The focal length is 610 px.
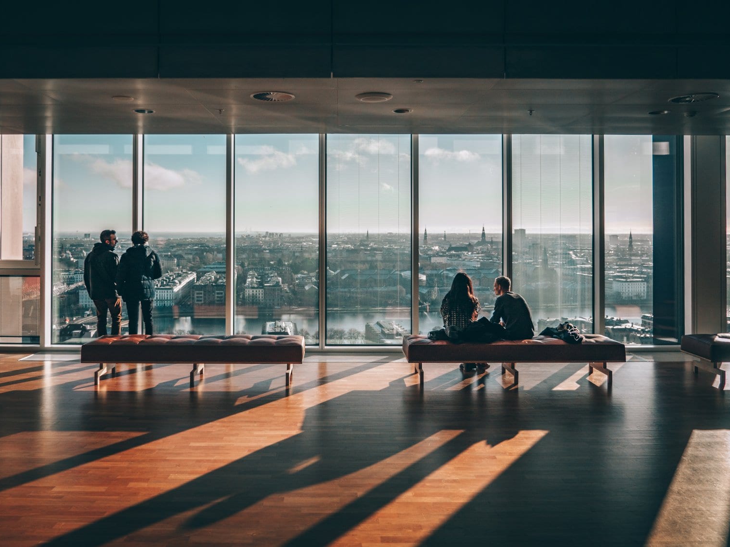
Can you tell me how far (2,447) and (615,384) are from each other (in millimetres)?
5725

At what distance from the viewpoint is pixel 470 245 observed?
866 cm

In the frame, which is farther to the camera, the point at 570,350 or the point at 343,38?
the point at 570,350

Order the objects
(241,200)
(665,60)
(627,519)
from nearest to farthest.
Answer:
(627,519) < (665,60) < (241,200)

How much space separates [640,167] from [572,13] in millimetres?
3934

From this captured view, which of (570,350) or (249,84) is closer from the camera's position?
(249,84)

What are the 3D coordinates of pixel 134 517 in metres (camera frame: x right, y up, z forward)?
(-1.24, -1.31, 3.29)

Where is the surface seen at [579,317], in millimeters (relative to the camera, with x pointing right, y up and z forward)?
(3077, -629, 8800)

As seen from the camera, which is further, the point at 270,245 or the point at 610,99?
the point at 270,245

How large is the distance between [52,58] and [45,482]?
347 centimetres

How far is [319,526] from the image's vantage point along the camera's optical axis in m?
3.19

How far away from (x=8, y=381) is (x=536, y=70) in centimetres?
621

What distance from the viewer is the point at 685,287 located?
341 inches

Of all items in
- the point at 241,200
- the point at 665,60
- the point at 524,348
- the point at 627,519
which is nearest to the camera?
the point at 627,519

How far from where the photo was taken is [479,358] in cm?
632

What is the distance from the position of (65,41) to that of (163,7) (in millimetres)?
891

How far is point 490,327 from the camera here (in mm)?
6540

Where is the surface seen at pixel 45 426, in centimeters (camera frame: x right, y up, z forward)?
(-259, -124, 497)

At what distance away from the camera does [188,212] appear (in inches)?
336

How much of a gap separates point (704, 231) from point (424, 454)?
6.25 meters

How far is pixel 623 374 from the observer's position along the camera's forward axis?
707 cm

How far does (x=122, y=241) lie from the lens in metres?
8.57

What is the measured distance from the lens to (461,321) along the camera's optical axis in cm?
667
